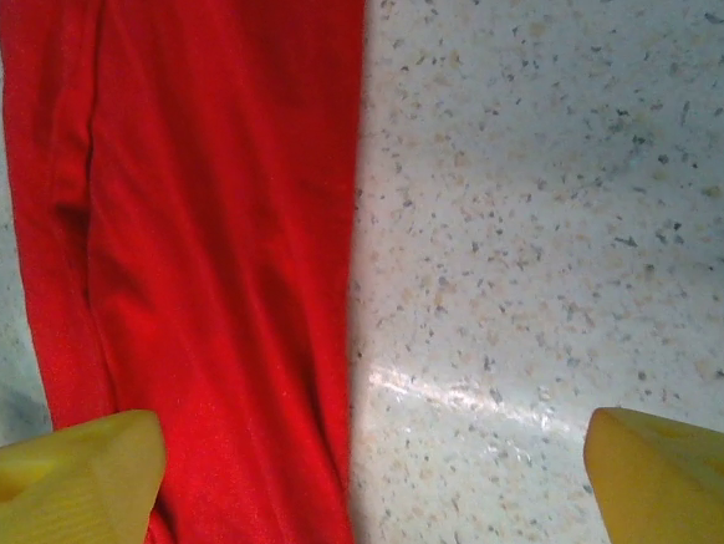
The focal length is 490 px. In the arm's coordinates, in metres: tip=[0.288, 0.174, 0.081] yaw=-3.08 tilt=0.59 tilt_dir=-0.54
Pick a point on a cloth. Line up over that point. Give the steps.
Cloth: pixel (181, 108)
Where the gripper would land: (481, 334)
Offset right in the picture ≈ -0.120 m
Offset up in the picture ≈ 0.079 m
Picture right, in the arm's axes = (cos(yaw), sin(yaw)) = (cos(-3.08), sin(-3.08)) = (-0.998, -0.062)
Picture up, in the arm's axes = (-sin(yaw), cos(yaw)) = (0.062, -0.998)
Move = offset right · picture right + offset up · picture up = -0.120 · (-0.998, -0.062) + 0.079 · (0.062, -0.998) = (0.125, -0.071) m
New position = tip + move = (0.288, 0.174) + (0.125, -0.071) = (0.413, 0.103) m
Distance to move = √(0.125² + (-0.071)²) = 0.144 m
Lined up to begin with (within 0.02 m)? 0.144 ≥ 0.02, so no
